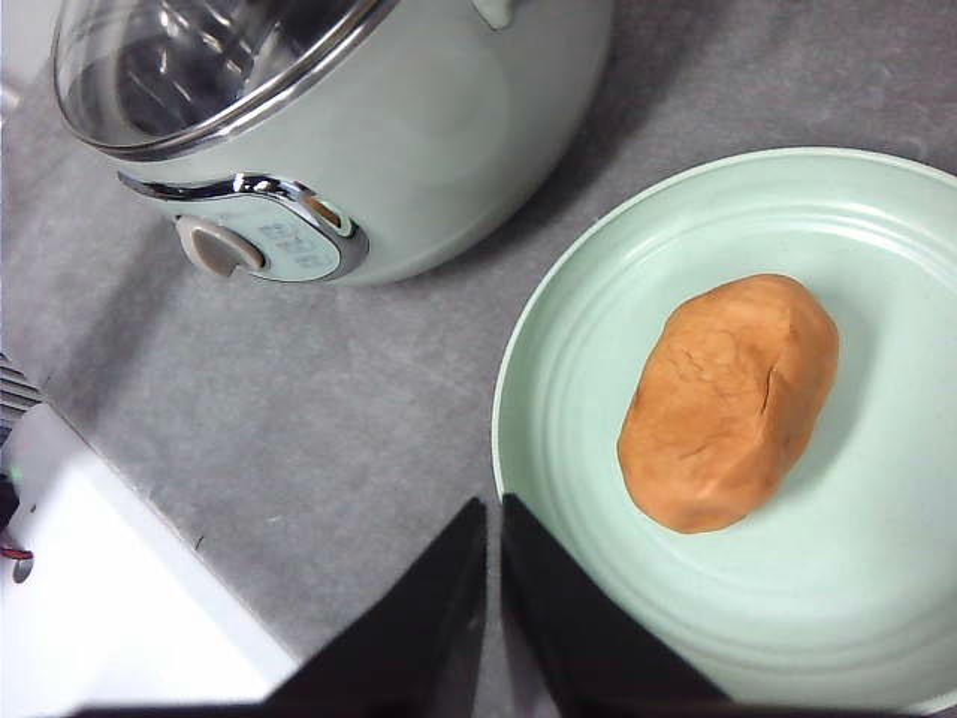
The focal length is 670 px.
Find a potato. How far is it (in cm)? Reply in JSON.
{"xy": [736, 382], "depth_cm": 20.7}
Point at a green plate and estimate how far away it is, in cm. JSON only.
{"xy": [818, 602], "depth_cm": 22.1}
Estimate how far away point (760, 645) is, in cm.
22.2
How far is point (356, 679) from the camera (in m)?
0.070
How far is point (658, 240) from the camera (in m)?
0.286
